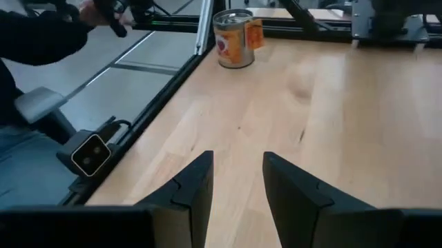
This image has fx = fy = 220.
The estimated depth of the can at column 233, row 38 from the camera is 40 cm.
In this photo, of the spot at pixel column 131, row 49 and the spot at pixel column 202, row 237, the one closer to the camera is the spot at pixel column 202, row 237.
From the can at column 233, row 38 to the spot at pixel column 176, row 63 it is 178 cm.
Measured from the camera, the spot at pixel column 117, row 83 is 195 cm away.
